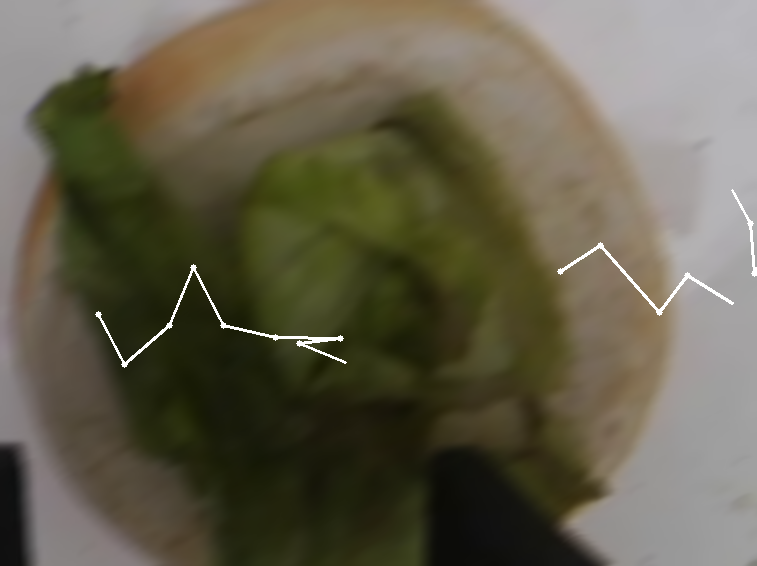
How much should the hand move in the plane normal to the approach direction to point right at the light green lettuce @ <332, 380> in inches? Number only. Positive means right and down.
(0.5, -0.4)
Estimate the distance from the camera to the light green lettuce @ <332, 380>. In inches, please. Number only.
5.1
